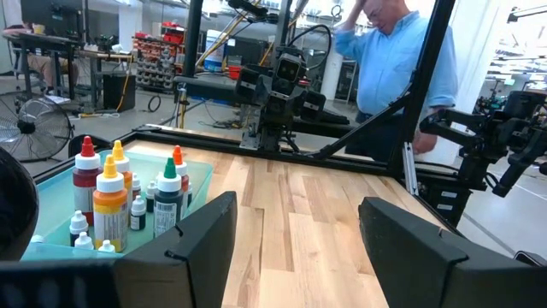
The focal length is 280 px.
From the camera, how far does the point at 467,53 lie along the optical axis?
2366mm

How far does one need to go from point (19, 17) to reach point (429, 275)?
12.313ft

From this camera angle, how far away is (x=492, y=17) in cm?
223.9

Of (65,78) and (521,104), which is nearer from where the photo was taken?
(521,104)

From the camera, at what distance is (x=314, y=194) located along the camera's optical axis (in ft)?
1.480

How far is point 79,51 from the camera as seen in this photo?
278.5cm

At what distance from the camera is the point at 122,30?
358.6cm

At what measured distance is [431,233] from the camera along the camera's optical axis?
7.4 cm

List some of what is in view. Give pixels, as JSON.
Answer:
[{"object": "blue shirt", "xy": [402, 59]}]

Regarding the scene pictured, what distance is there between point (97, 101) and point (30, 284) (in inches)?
143.16

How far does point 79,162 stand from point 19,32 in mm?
3336

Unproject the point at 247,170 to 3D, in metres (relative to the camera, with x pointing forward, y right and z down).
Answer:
(0.486, -0.050, 0.025)

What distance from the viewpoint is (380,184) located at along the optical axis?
1.748 feet

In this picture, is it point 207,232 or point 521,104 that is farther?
point 521,104

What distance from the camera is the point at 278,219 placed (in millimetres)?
375

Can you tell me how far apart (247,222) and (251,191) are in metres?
0.077

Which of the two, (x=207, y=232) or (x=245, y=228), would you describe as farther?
(x=245, y=228)

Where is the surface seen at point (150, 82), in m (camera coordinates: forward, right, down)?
(3.656, -1.659, -0.981)
